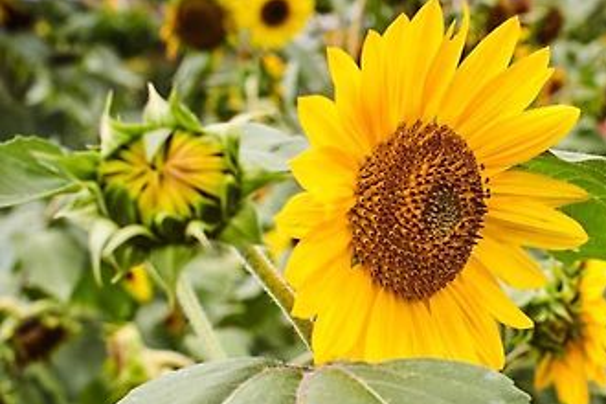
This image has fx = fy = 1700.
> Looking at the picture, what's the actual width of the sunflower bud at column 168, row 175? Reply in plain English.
Something like 7.1 cm.
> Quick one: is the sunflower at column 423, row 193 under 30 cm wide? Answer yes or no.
Yes.
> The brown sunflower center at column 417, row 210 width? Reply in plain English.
The brown sunflower center at column 417, row 210: about 8.5 cm.
